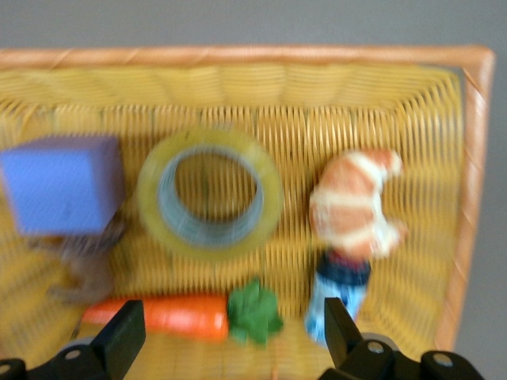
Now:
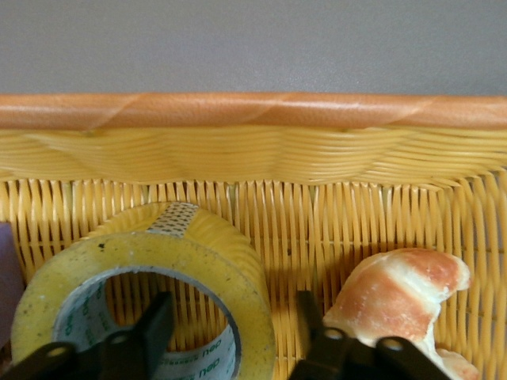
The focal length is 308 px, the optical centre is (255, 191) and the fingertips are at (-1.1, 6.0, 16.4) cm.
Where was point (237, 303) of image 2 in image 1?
[262, 169]
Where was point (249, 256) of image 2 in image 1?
[266, 152]
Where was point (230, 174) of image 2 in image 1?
[254, 101]
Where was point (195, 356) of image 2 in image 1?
[230, 222]
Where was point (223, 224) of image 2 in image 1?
[249, 135]
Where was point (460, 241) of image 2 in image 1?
[400, 145]
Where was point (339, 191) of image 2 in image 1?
[323, 112]
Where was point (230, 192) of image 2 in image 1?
[253, 115]
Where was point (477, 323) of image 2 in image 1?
[409, 200]
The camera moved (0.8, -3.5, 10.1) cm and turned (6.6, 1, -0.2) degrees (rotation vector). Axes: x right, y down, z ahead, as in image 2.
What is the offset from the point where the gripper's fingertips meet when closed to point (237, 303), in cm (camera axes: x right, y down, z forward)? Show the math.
Same point in image 1: (262, 169)
Lens distortion: small
Without the rotation = (262, 169) rotated by (-6.6, -1, 0.2) degrees = (257, 205)
Parallax in y = 205 - 303 = -98 px
Pixels from centre = 205 - 191 = 14 px
Depth = (focal length · move down - pixels from centre · move ahead) / parallax = (308 · (-3.5) - 14 · 10.1) / (-98) = (-1078 - 141.4) / (-98) = -1219.4 / (-98) = 12.4 cm
Right of the camera = (x - centre x) · depth / focal length = (237 - 255) · 12.4 / 308 = -0.7 cm
Down from the camera = (y - centre y) · depth / focal length = (303 - 191) · 12.4 / 308 = 4.5 cm
From the fingertips = (right, down, depth) - fingertips = (-0.7, 4.5, 12.4) - (-1.1, 6.0, 16.4) = (0.4, -1.5, -4.0) cm
Would the fingertips close on that exact spot? no
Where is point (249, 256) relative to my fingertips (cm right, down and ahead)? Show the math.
Same point in image 1: (266, 152)
Lens distortion: small
Without the rotation = (266, 152) rotated by (-6.6, -1, 0.2) degrees = (261, 188)
Parallax in y = 188 - 256 = -68 px
Pixels from centre = 188 - 191 = -3 px
Depth = (focal length · move down - pixels from centre · move ahead) / parallax = (308 · (-3.5) - (-3) · 10.1) / (-68) = (-1078 - (-30.3)) / (-68) = -1047.7 / (-68) = 15.4 cm
Right of the camera = (x - centre x) · depth / focal length = (249 - 255) · 15.4 / 308 = -0.3 cm
Down from the camera = (y - centre y) · depth / focal length = (256 - 191) · 15.4 / 308 = 3.2 cm
From the fingertips = (right, down, depth) - fingertips = (-0.3, 3.2, 15.4) - (-1.1, 6.0, 16.4) = (0.8, -2.8, -1.0) cm
Would the fingertips close on that exact spot? no
